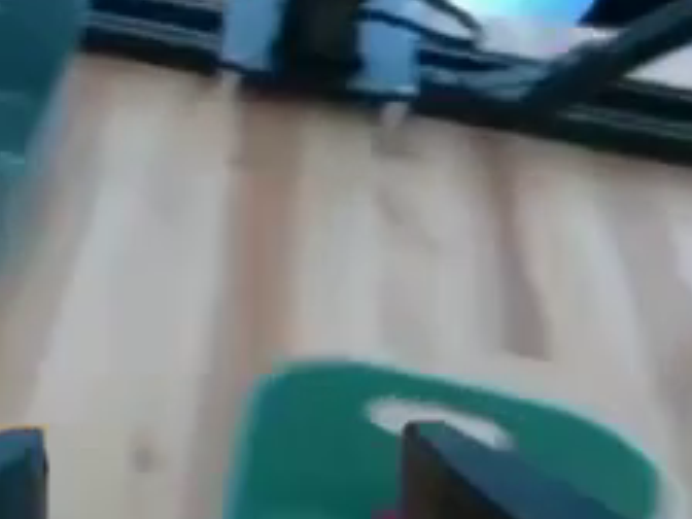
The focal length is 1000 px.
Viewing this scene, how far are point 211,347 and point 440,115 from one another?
0.941ft

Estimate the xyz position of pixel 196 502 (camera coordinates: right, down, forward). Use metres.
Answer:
(-0.060, 0.097, 0.395)

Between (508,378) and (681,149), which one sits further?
(681,149)

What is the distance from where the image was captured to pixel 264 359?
0.47 metres

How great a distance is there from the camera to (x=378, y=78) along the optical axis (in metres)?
0.66

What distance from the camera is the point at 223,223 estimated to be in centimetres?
54.4

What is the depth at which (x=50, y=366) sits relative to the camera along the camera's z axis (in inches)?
16.90

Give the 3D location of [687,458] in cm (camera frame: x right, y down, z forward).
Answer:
(15.2, 9.2, 49.6)

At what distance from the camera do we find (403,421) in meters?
0.38

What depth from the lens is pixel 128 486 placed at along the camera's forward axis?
1.286 ft

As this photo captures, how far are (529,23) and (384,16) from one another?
135mm

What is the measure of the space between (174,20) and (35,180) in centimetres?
20.8

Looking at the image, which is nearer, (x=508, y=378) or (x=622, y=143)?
(x=508, y=378)

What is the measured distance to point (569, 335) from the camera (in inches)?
21.52

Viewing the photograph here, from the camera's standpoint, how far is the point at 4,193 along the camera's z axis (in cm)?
42.1

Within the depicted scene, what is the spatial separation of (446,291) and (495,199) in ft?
0.34

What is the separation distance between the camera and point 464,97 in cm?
68.5

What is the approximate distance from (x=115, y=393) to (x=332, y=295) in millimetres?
137

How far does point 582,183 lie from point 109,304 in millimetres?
330

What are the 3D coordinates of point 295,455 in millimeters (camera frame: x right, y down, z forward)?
(-20, 74, 378)
